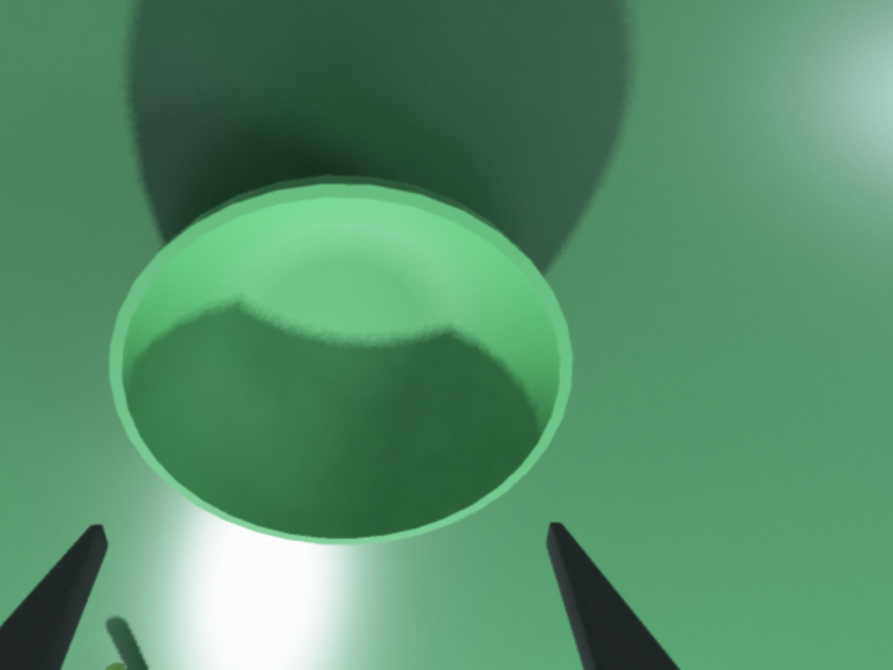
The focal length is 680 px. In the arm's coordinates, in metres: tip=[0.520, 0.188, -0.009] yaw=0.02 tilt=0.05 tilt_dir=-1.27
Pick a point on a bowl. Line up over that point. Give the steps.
Bowl: pixel (341, 362)
Where the gripper would land: (331, 329)
Gap right in the image ≈ 0.003 m
Gap up in the image ≈ -0.012 m
Image right, in the arm's axes = (cos(yaw), sin(yaw)) = (cos(0.02), sin(0.02)) = (1.000, 0.020)
Image up, in the arm's axes = (-sin(yaw), cos(yaw)) = (-0.020, 1.000)
Move = gap right × image right + gap up × image up = 0.003 × (1.000, 0.020) + (-0.012) × (-0.020, 1.000) = (0.003, -0.012) m
Target = tip + move = (0.520, 0.188) + (0.003, -0.012) = (0.523, 0.176) m
Length of the move = √(0.003² + (-0.012)²) = 0.012 m
Lined up already (within 0.02 m)? 0.012 < 0.02, so yes
